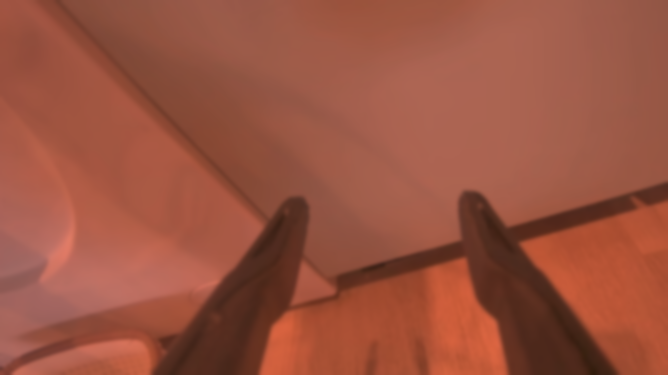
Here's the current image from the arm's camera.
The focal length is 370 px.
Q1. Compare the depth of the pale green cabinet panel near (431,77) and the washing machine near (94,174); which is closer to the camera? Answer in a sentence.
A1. The pale green cabinet panel is closest.

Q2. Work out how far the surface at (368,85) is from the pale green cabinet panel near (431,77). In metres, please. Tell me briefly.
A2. ~0.045 m

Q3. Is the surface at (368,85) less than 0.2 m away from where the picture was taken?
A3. no

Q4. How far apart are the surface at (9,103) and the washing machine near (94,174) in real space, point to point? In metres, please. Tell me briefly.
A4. Close to 0.075 m.

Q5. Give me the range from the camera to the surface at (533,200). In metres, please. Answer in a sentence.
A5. The surface at (533,200) sits about 0.367 m away.

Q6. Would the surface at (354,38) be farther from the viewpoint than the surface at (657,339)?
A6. no

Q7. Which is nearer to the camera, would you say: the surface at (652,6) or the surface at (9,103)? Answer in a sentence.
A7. The surface at (652,6) is closer.

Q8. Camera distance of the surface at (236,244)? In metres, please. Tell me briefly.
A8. Close to 0.400 m.

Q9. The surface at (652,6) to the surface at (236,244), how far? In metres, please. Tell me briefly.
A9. Straight line: 0.408 m.

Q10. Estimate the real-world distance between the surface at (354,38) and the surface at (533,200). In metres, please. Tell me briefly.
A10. About 0.267 m, straight-line.

